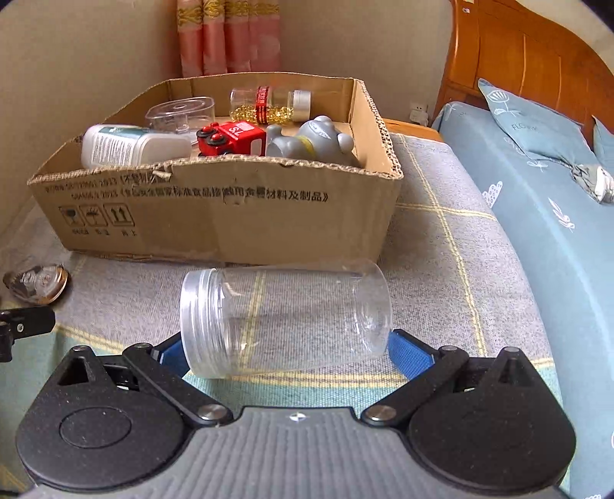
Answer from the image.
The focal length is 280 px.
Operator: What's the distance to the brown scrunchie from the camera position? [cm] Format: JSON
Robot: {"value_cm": null}
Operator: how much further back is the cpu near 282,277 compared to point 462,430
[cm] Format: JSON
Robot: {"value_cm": null}
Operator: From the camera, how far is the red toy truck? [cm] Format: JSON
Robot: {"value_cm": 21.6}
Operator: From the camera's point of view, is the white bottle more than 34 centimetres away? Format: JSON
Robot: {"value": false}
